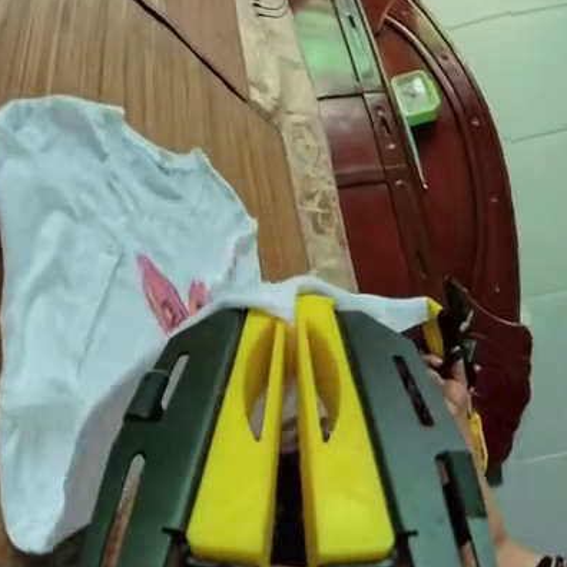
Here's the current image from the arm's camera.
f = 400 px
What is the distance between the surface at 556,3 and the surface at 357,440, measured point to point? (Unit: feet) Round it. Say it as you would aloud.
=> Seven feet
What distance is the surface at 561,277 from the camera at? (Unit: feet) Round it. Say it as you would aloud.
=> Four feet
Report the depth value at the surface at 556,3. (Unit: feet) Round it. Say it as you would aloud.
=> Four feet
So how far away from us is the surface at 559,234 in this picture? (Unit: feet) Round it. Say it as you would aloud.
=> Four feet
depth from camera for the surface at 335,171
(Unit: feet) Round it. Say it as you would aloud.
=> Four feet
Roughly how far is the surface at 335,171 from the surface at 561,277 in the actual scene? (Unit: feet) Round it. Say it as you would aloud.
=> Three feet
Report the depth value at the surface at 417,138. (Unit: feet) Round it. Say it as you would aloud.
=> Five feet
